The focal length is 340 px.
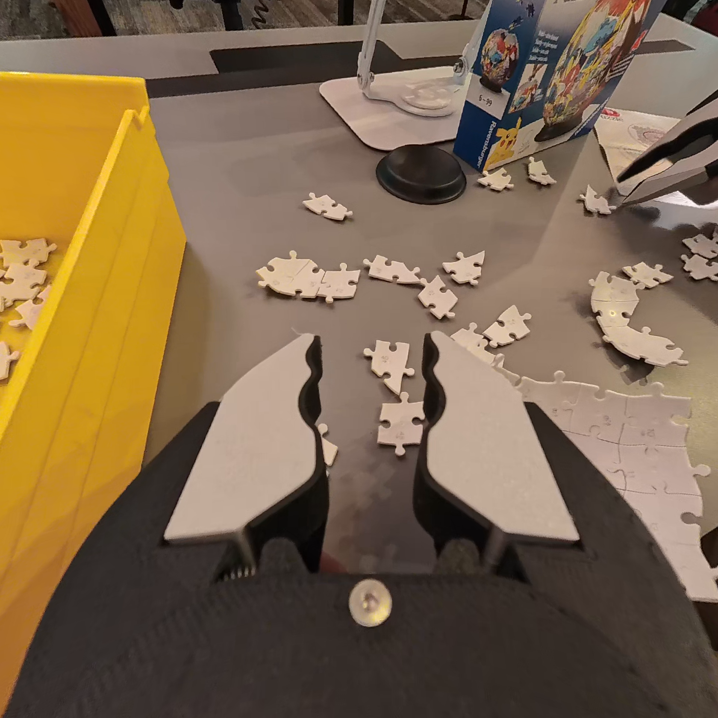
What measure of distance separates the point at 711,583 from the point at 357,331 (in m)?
0.21

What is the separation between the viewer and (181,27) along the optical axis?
2.22m

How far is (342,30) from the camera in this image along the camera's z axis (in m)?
0.55

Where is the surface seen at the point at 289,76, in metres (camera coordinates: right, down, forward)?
(-0.089, -0.361, 0.450)

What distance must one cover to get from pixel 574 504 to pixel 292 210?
1.016ft

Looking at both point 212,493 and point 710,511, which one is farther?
point 710,511

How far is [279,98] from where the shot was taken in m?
0.42

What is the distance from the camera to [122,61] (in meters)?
0.44

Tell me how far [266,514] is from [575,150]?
1.663ft

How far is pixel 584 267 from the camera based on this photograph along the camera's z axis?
291mm

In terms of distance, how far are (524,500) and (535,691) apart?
0.03m

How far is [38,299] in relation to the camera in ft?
0.80

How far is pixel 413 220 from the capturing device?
1.025 feet

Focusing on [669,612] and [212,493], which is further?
[212,493]

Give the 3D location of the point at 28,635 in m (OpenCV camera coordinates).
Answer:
(-0.099, 0.083, 0.106)

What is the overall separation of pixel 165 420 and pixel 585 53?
464 millimetres

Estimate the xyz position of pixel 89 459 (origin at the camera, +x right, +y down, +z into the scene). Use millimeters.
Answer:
(-106, 40, 139)

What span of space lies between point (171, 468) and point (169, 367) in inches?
6.65

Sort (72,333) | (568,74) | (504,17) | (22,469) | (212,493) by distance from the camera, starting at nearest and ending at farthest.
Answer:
(212,493) < (22,469) < (72,333) < (504,17) < (568,74)

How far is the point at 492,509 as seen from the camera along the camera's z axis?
0.210 feet

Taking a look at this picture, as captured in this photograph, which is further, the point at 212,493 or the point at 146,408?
the point at 146,408

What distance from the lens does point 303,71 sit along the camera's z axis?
1.509 feet

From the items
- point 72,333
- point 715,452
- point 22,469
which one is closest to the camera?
point 22,469
